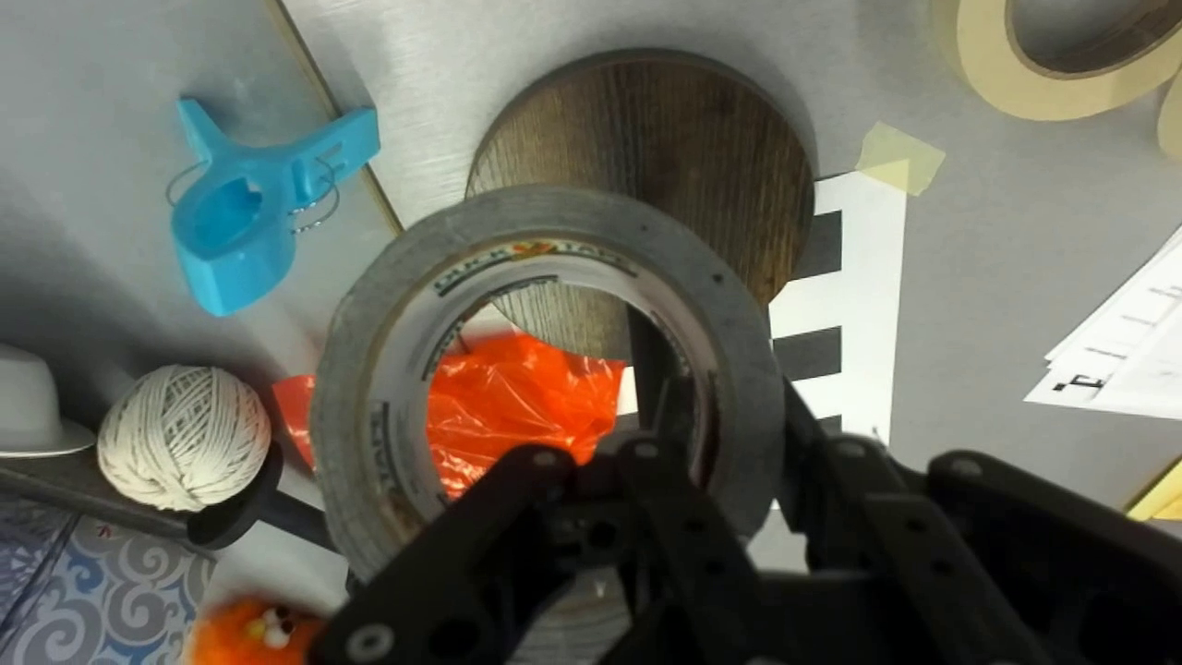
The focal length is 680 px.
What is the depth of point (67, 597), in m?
0.433
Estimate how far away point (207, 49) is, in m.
0.278
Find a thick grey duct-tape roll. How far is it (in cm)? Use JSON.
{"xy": [531, 234], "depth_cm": 14.5}
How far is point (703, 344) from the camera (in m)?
0.150
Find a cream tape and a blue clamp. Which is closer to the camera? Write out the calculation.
Cream tape: at (900, 160), depth: about 32.6 cm
Blue clamp: at (264, 183), depth: about 24.5 cm
Comparison: 24.5 < 32.6
Closer to the camera: blue clamp
